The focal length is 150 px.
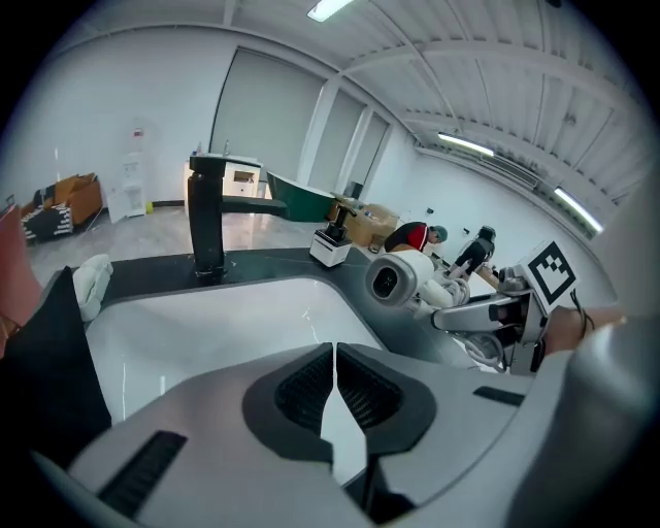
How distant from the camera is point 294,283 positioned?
0.292m

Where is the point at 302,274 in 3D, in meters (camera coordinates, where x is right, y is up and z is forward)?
(-0.062, -0.016, 0.314)

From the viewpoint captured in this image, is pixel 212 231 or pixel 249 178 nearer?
pixel 212 231

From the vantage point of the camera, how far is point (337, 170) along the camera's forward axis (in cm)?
302.7

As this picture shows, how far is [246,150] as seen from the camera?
1.938 meters

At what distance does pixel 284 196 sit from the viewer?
215.4 cm

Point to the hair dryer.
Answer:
(397, 282)

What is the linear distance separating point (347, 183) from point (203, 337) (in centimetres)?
382.4

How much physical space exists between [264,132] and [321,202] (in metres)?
1.503

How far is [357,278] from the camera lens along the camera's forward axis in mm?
368

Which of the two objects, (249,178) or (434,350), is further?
(249,178)

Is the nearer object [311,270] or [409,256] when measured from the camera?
[409,256]

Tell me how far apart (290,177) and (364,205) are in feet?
4.962

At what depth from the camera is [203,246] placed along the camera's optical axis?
7.76 inches

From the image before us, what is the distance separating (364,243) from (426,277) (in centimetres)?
245.7

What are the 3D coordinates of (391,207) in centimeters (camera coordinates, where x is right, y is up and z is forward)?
(177.8, 181.6, 445.9)

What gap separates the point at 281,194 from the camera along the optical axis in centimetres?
214.2

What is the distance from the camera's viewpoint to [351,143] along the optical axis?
274.4cm
